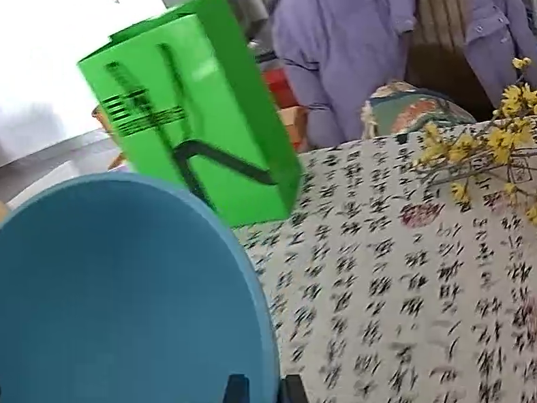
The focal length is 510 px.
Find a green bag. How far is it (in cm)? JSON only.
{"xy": [178, 87], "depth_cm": 51.7}
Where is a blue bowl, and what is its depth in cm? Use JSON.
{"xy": [114, 303], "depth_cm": 18.5}
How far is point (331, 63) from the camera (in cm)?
108.2
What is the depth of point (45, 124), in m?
3.286
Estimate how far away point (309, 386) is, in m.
0.437
